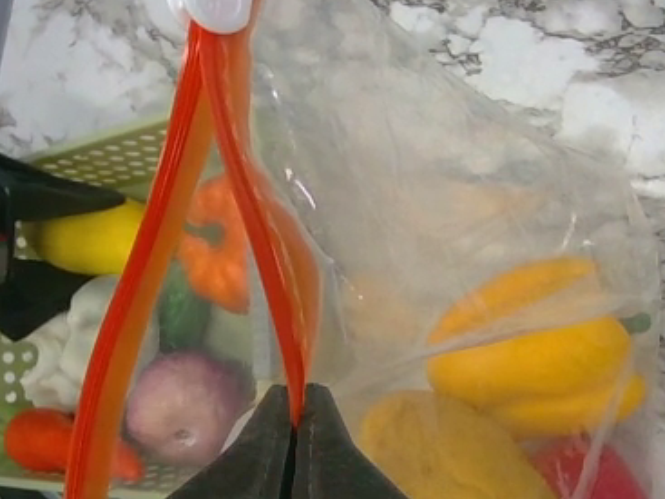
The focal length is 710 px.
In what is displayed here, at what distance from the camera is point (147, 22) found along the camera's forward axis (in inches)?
20.42

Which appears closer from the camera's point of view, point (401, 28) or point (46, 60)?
point (401, 28)

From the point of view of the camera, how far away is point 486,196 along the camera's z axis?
1.218 ft

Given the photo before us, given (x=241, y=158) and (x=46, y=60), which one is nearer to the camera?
(x=241, y=158)

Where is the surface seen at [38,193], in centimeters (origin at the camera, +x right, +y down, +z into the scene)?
(-16.6, -3.2, 40.5)

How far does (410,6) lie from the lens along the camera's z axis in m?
0.405

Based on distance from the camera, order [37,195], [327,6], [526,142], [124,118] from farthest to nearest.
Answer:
[124,118], [327,6], [37,195], [526,142]

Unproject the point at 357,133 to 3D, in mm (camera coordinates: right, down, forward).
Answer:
(14, -66, 414)

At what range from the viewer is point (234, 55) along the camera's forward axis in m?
0.139

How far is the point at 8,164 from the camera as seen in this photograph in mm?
426

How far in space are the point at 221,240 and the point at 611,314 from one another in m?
0.212

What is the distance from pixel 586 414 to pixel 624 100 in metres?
0.150

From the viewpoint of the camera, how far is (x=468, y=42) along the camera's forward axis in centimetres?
38.4

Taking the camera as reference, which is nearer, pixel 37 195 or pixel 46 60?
pixel 37 195

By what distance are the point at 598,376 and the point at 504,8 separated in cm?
19.9

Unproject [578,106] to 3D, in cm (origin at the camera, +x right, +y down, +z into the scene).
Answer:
(12.0, -6.9, 35.1)

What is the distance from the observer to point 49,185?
1.367 ft

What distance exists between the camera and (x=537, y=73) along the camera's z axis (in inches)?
14.28

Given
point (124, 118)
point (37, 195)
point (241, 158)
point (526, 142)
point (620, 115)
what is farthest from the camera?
point (124, 118)

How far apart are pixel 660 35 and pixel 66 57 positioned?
1.417 ft

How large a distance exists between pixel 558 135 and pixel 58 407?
35.0 centimetres

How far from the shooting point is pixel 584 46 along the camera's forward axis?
1.153 ft

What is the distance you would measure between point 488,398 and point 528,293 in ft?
0.159
